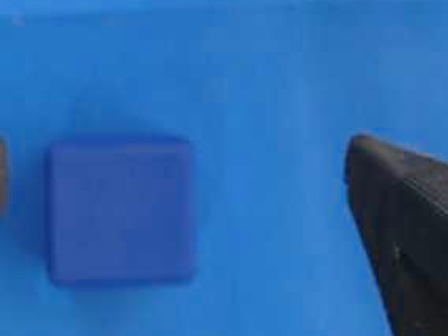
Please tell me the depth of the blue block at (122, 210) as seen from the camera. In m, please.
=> 0.269 m
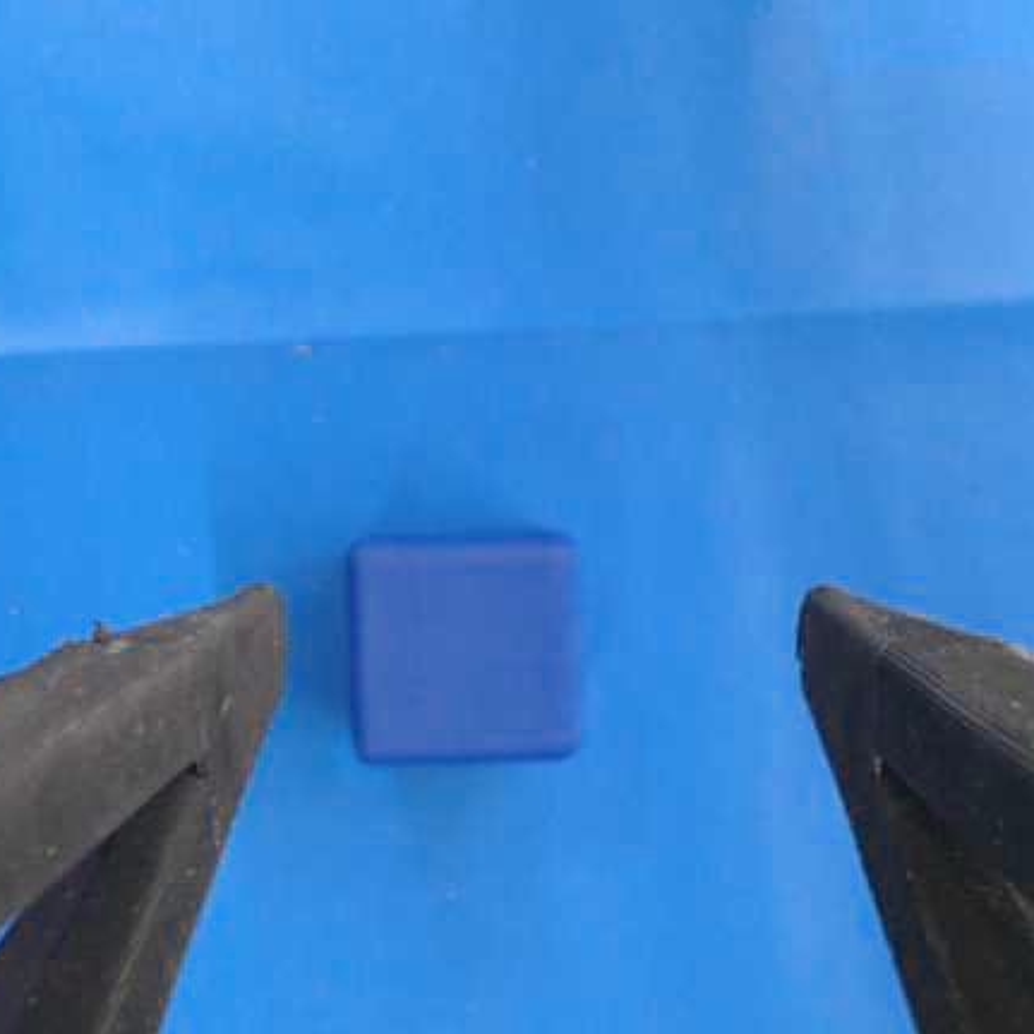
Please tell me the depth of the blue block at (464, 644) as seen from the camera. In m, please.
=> 0.266 m
